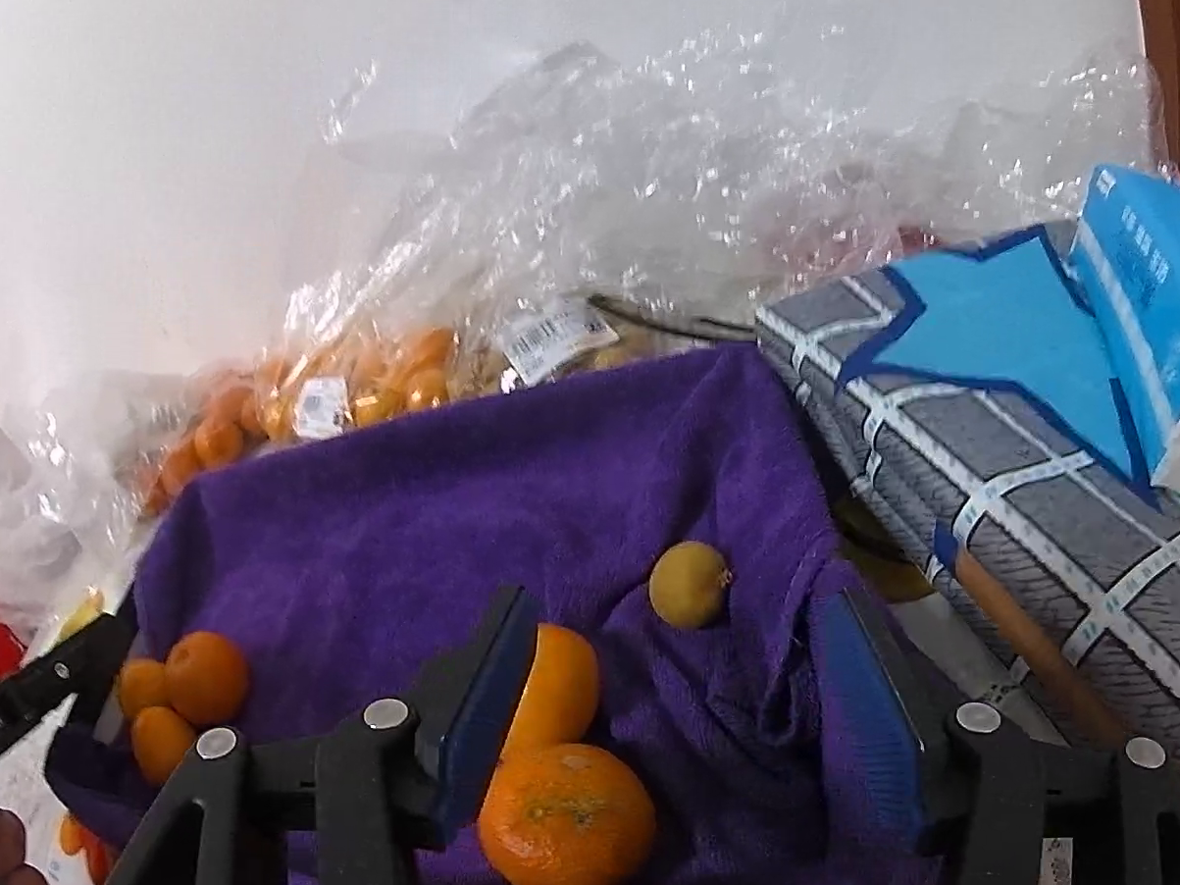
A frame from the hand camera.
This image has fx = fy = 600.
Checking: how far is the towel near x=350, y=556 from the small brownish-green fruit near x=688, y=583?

I'd say 16.7 cm.

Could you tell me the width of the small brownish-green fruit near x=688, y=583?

The small brownish-green fruit near x=688, y=583: about 2.3 cm.

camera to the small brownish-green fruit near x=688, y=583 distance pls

17.3 cm from the camera.

